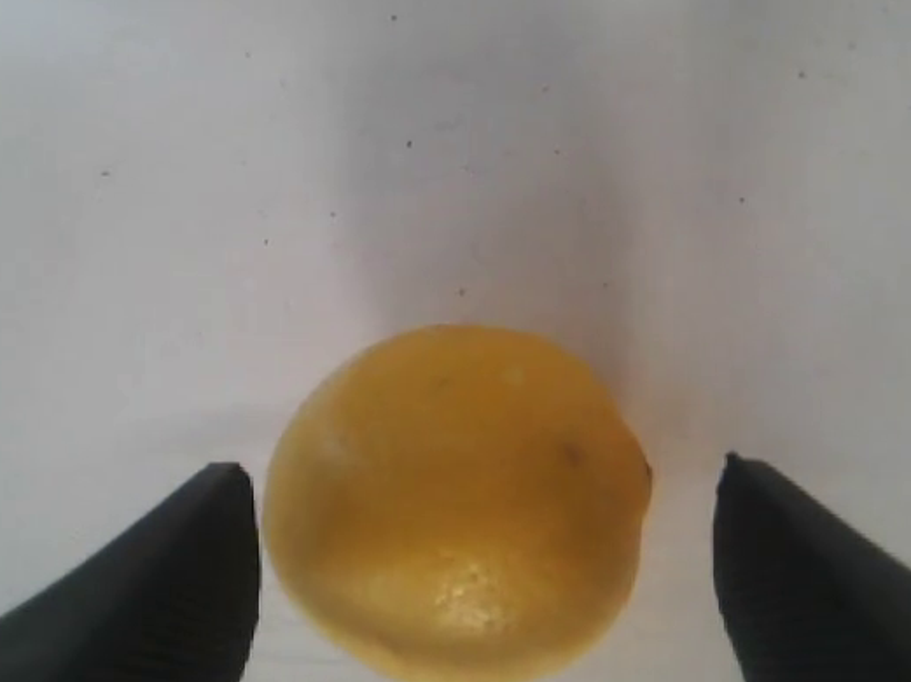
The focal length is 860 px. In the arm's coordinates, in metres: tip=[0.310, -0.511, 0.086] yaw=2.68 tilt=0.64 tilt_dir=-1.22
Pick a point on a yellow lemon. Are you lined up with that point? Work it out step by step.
Yellow lemon: at (458, 509)
Where the gripper would land if it went straight down: (486, 523)
Offset right in the picture ≈ 0.000 m
Offset up in the picture ≈ 0.002 m
Picture right, in the arm's axes = (cos(yaw), sin(yaw)) = (cos(2.68), sin(2.68)) = (-0.895, 0.445)
Picture up, in the arm's axes = (-sin(yaw), cos(yaw)) = (-0.445, -0.895)
Move = offset right × picture right + offset up × picture up = 0.000 × (-0.895, 0.445) + 0.002 × (-0.445, -0.895) = (-0.001, -0.002) m
Goal = tip + move = (0.310, -0.511) + (-0.001, -0.002) = (0.309, -0.513) m
Length of the move = √((-0.001)² + (-0.002)²) = 0.002 m
Lined up (within 0.02 m)? 0.002 < 0.02, so yes
